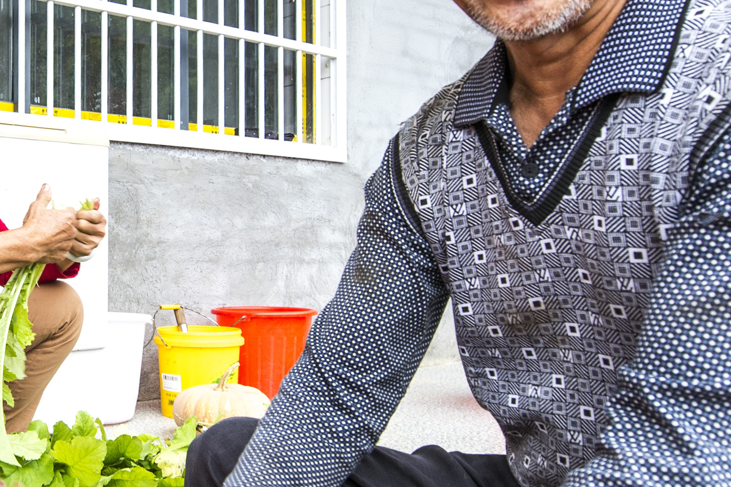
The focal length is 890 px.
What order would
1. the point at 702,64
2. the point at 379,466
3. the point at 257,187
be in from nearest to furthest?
the point at 702,64
the point at 379,466
the point at 257,187

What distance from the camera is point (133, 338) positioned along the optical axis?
3.53 m

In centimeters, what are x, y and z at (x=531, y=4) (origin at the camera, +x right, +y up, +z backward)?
(23, 35, -139)

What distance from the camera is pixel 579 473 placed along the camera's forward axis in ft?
3.51

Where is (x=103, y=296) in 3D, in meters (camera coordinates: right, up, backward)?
(-1.09, -0.22, -3.58)

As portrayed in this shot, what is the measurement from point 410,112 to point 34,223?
4172mm

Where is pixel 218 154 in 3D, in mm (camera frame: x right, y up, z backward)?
(-810, 485, -4812)

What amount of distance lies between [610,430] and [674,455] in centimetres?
7

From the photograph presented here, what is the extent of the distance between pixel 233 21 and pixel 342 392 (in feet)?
13.2

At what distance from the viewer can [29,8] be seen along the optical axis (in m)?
4.11

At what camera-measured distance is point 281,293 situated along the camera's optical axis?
5228 mm

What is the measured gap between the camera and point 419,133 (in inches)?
63.5

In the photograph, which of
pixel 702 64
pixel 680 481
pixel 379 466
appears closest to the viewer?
pixel 680 481

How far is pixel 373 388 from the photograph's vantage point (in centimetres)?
152

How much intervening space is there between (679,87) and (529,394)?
0.49 meters

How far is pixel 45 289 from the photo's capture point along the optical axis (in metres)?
2.55

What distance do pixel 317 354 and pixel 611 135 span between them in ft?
1.88

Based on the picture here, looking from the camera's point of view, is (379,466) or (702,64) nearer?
(702,64)

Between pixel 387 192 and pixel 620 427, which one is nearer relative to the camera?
pixel 620 427

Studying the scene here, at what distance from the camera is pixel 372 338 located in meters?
1.53

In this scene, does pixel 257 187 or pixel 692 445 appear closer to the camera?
pixel 692 445

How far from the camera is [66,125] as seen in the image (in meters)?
3.53

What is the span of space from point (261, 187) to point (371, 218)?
3.50 m
